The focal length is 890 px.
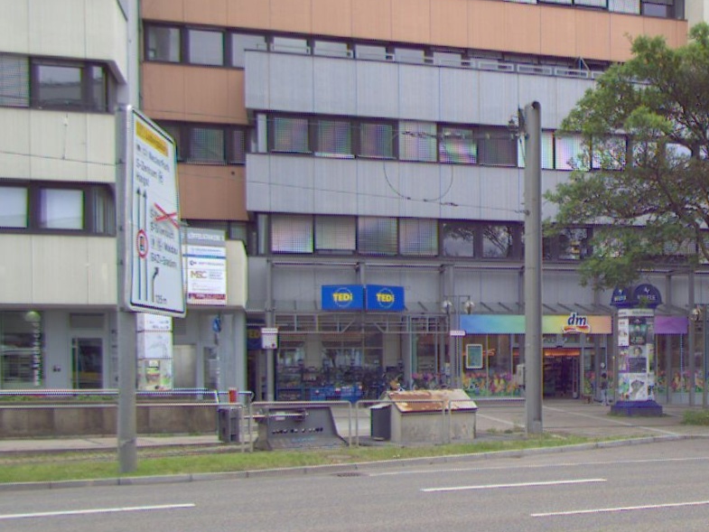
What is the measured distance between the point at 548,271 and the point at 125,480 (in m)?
26.0

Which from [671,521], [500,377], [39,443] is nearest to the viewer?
[671,521]

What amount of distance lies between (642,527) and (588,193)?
20.4 meters

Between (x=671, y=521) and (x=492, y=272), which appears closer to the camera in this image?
(x=671, y=521)

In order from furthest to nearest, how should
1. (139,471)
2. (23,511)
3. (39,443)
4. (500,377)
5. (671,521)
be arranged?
(500,377) > (39,443) > (139,471) > (23,511) > (671,521)

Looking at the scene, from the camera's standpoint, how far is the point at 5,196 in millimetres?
31887

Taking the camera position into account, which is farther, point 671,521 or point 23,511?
point 23,511

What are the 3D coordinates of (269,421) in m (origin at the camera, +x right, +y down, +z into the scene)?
(-1.70, 3.07, 18.76)

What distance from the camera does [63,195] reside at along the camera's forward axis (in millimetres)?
32058

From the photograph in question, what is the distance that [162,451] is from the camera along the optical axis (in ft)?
59.9

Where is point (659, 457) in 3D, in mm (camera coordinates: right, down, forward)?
(5878, 3537, 16336)

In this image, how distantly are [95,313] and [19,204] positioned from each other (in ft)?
15.0

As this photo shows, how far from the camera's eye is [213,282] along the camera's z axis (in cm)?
3101

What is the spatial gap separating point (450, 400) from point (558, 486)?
8344mm

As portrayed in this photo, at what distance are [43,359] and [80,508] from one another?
23581 mm

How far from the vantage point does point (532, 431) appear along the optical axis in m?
19.8

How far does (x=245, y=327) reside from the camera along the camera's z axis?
37.9 meters

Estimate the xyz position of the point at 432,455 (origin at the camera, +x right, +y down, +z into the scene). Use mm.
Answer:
(1446, 3429, 16710)

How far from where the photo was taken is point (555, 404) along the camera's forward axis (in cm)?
3103

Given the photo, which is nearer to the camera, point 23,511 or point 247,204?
point 23,511

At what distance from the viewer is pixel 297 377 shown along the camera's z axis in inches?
1522

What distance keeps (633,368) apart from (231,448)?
14756 mm

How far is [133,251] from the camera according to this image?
1501 cm
